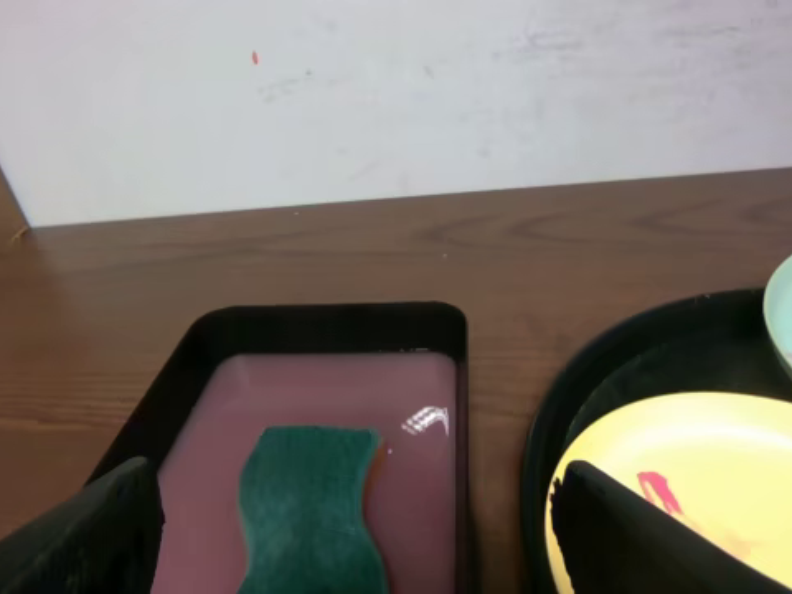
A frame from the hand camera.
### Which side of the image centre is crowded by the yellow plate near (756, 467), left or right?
Right.

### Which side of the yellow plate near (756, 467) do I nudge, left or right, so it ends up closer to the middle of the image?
Right.

